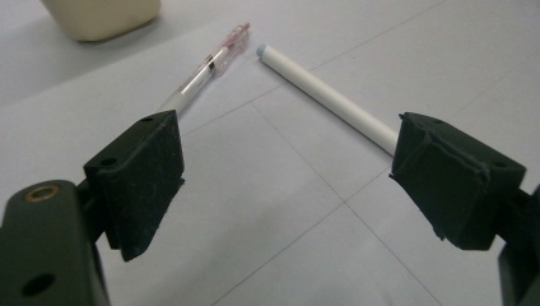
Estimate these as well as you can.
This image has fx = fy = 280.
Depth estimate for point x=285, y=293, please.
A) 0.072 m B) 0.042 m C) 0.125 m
C
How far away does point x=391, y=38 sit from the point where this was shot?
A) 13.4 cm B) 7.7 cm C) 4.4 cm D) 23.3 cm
D
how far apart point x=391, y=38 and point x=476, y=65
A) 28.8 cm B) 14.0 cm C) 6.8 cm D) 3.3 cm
C
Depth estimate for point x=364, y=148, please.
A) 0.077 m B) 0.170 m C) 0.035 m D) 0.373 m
B
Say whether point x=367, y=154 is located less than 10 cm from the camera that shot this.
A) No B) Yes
A
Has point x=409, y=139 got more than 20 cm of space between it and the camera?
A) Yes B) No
B
